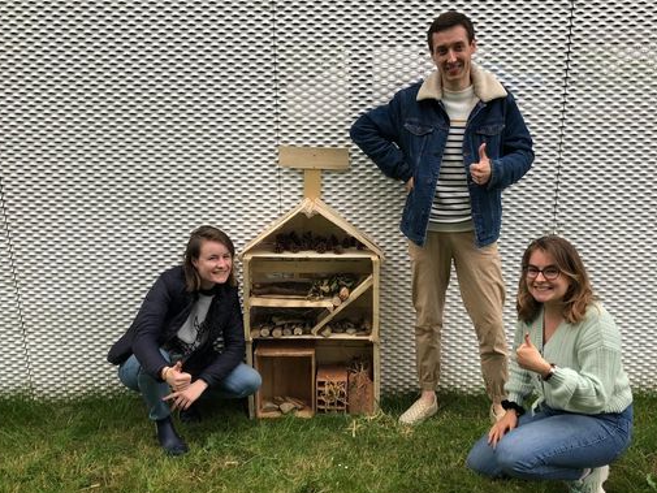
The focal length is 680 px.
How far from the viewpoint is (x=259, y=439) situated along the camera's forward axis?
3.47 metres

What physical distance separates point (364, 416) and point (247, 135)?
165 cm

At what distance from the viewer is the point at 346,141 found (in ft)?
11.8

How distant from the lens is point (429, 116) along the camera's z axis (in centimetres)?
320

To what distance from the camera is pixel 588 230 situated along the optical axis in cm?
369

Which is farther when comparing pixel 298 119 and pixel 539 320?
pixel 298 119

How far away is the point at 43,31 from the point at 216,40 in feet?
2.87

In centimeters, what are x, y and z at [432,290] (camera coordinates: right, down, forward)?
(54, 23, 350)

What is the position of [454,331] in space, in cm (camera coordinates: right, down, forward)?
(73, 49, 388)

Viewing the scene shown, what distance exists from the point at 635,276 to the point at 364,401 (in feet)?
5.51

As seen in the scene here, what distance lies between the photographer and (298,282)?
12.5 ft

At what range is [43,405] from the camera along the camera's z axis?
4.00 metres

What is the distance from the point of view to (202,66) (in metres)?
3.50

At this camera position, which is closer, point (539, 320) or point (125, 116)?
point (539, 320)

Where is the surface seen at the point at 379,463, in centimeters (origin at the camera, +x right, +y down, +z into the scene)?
(25, 105, 326)

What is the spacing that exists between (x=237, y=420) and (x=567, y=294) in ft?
6.33

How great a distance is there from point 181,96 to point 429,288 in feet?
5.36

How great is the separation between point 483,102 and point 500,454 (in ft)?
5.17

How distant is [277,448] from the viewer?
11.2ft

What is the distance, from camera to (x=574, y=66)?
3.45 meters
